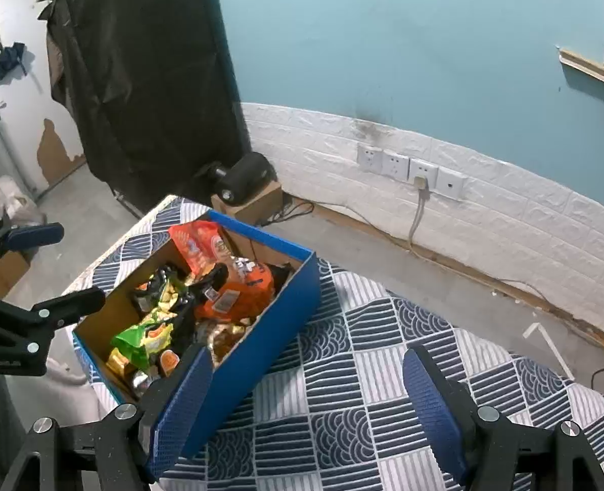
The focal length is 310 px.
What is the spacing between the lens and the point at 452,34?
1.705 feet

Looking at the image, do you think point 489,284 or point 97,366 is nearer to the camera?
point 97,366

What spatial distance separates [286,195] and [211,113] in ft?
1.513

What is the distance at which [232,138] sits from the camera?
1159mm

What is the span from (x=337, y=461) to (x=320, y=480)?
0.103 feet

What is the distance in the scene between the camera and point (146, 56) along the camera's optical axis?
75.0 cm

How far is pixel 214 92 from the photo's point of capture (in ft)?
3.273

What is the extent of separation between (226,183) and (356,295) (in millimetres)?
783

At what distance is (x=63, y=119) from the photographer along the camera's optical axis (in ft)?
6.378

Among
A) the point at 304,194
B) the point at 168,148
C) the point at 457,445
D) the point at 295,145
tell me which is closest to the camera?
the point at 457,445

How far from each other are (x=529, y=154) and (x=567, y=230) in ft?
0.752

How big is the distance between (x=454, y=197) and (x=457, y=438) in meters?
0.850

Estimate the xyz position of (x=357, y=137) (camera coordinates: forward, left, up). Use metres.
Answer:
(0.896, -0.164, 0.329)

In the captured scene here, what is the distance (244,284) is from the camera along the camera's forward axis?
38.1 cm

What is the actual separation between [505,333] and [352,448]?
2.264ft

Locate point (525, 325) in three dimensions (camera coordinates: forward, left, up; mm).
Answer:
(744, -676, -228)

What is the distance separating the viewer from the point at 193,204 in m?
0.701

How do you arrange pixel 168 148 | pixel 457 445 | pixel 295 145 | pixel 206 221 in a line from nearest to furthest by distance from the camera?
pixel 457 445 → pixel 206 221 → pixel 168 148 → pixel 295 145

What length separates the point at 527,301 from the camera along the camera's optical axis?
785 mm

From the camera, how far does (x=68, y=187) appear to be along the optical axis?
6.416 ft

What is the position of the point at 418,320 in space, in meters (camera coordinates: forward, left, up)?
(0.409, -0.164, -0.103)

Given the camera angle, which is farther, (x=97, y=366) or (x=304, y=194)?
(x=304, y=194)
